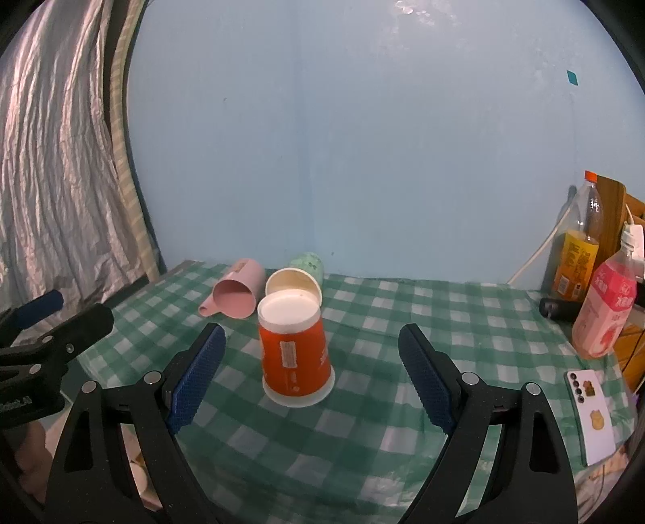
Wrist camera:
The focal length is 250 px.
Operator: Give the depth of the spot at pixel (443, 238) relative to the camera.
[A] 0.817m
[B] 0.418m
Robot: B
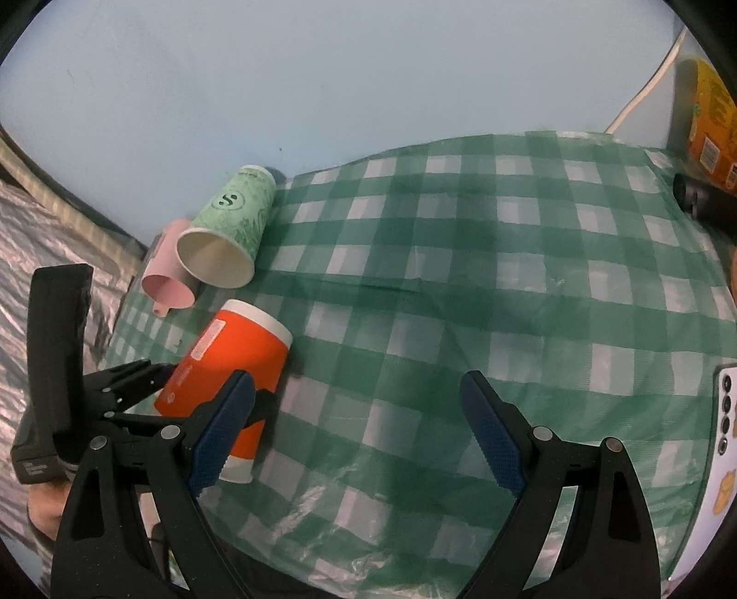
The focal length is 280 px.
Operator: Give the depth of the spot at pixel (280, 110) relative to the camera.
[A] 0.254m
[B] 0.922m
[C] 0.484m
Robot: A
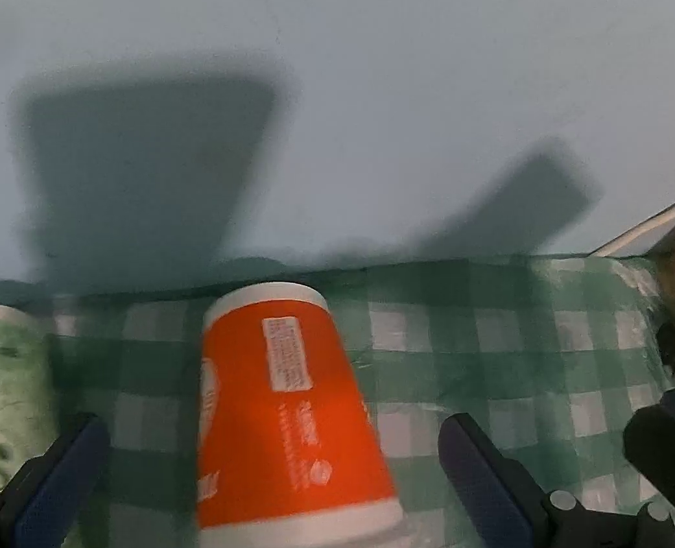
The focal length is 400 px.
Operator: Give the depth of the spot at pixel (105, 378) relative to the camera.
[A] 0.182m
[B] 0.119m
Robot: A
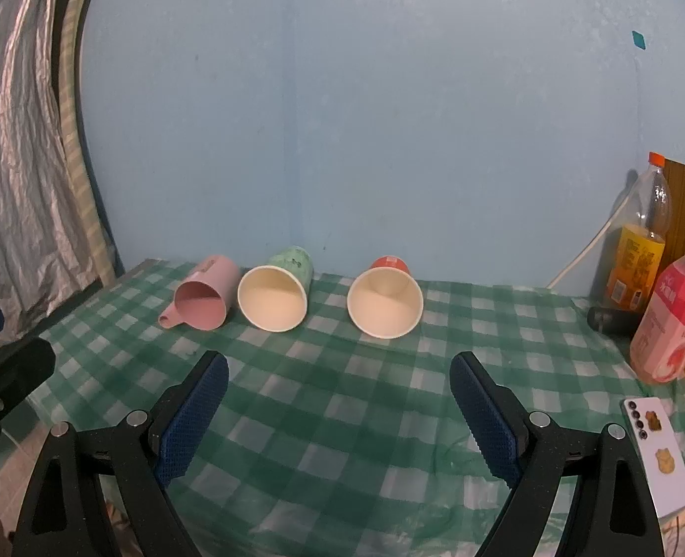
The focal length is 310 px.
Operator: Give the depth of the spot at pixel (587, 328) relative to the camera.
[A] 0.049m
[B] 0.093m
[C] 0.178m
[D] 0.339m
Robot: D
